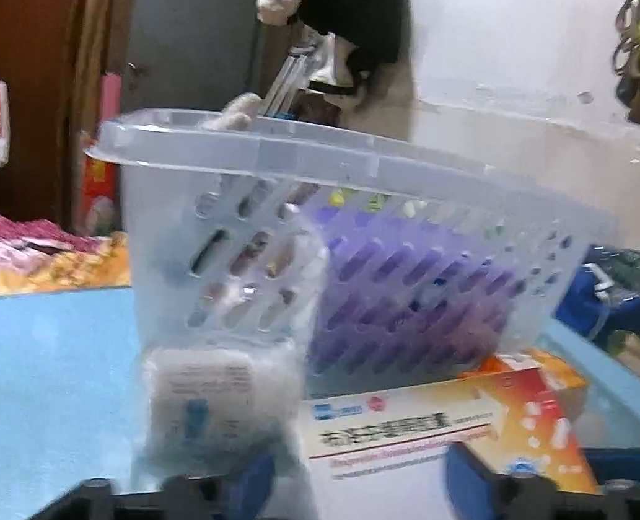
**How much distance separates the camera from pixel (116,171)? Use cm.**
Estimated at 237.9 centimeters.

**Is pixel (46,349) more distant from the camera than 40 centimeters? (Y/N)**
N

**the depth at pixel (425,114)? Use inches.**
About 50.0 inches.

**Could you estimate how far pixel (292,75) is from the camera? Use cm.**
Somewhere near 185.0 centimeters.

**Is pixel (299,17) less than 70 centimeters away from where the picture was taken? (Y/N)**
N

